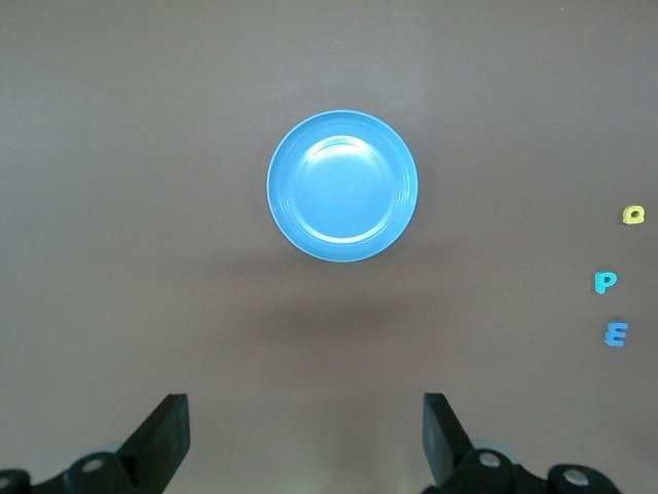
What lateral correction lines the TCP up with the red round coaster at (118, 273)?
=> Red round coaster not found
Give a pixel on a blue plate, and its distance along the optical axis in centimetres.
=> (341, 185), 53.5 cm
